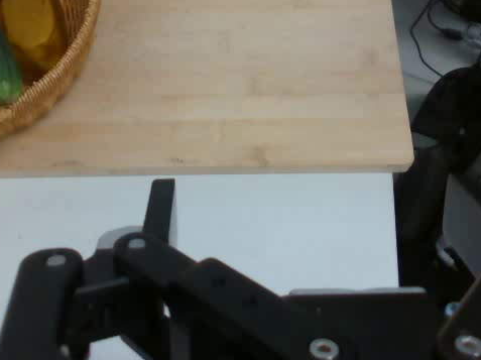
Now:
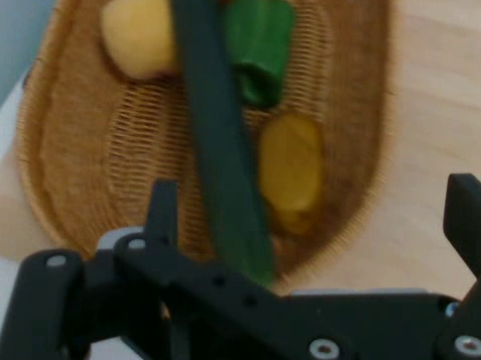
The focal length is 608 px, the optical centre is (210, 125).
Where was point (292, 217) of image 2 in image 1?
[39, 52]
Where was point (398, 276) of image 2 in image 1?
[143, 83]
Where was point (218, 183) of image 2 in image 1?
out of view
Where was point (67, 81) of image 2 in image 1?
out of view
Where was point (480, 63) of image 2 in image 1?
out of view
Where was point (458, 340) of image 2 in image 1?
on the gripper
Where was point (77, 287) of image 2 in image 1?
on the gripper
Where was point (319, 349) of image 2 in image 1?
on the gripper
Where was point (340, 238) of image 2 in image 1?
[72, 48]
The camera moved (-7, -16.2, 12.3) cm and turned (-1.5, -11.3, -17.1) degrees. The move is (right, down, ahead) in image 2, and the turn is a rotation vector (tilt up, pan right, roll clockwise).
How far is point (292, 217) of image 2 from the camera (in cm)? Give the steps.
Same point in image 1: (39, 52)
Lens distortion: small
With the camera's turn undone = (39, 52) rotated by (1.5, 11.3, 17.1) degrees = (191, 10)
Disparity in y = 10 − 217 = -207 px
Pixels from centre = 10 − 125 = -115 px
Depth = (focal length × move down − pixels from centre × move ahead) / disparity = (608 × (-16.2) − (-115) × 12.3) / (-207) = (-9849.6 − (-1414.5)) / (-207) = -8435.1 / (-207) = 40.7 cm
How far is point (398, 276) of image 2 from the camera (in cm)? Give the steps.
Same point in image 1: (143, 83)
Lens distortion: small
With the camera's turn undone = (143, 83) rotated by (1.5, 11.3, 17.1) degrees = (279, 67)
Disparity in y = 67 − 276 = -209 px
Pixels from centre = 67 − 125 = -58 px
Depth = (focal length × move down − pixels from centre × move ahead) / disparity = (608 × (-16.2) − (-58) × 12.3) / (-209) = (-9849.6 − (-713.4)) / (-209) = -9136.2 / (-209) = 43.7 cm
